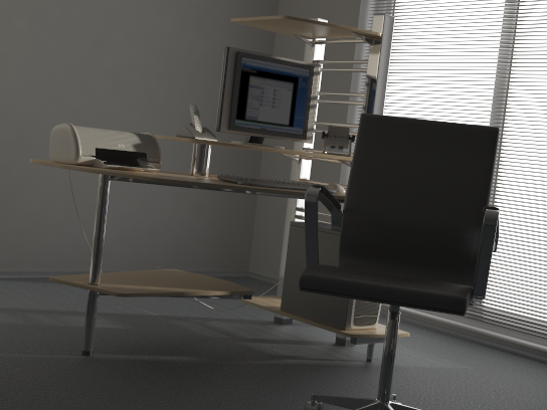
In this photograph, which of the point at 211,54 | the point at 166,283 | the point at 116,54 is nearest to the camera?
the point at 166,283

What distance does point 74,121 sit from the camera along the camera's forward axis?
524 cm

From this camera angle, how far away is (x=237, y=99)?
397cm

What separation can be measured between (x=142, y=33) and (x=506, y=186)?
235 cm

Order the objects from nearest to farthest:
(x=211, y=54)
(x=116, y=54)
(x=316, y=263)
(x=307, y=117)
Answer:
(x=316, y=263)
(x=307, y=117)
(x=116, y=54)
(x=211, y=54)

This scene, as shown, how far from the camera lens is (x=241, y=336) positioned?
4183 millimetres

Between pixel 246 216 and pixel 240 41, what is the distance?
1.18m

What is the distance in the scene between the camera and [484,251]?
2.60 m

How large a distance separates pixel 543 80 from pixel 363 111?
111cm

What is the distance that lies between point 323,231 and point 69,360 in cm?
124

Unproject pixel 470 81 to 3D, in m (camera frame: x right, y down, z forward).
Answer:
(1.11, -0.70, 5.00)

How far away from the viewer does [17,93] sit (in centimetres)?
501

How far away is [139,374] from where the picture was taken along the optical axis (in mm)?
3323

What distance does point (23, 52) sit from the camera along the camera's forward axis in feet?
16.4

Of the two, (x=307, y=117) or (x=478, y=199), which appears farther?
(x=307, y=117)

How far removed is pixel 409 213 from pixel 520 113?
6.12 ft

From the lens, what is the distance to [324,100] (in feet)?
14.6

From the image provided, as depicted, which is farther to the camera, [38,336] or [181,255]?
[181,255]

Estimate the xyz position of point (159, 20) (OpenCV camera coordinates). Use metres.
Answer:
(-0.70, -1.13, 5.51)

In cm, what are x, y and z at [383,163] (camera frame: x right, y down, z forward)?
(38, -14, 306)

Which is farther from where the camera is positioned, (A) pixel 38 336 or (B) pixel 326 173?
(B) pixel 326 173

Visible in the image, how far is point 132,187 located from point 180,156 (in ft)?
1.29

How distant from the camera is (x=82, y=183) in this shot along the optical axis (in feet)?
17.5
